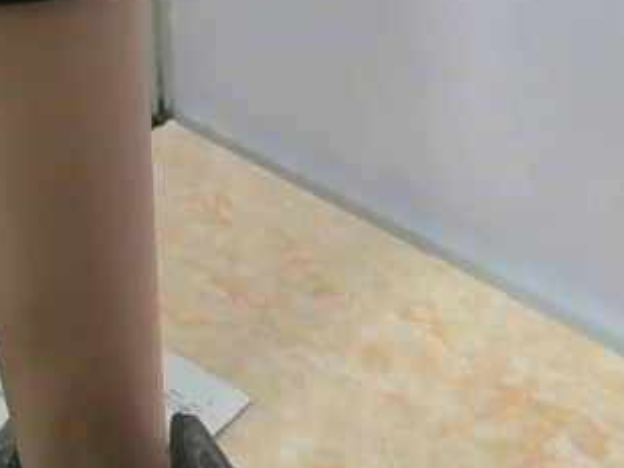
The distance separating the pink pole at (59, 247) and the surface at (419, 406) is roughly 51.0 centimeters.
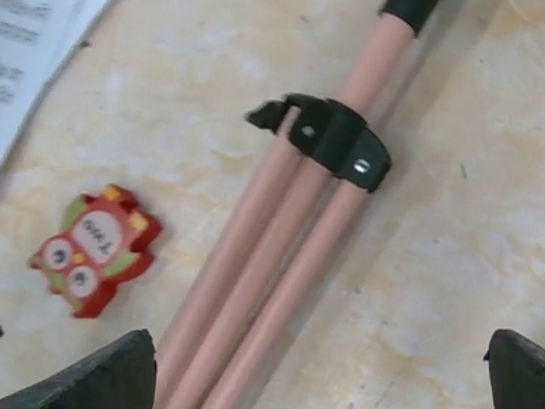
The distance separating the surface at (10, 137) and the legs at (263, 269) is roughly 20.0 centimeters.
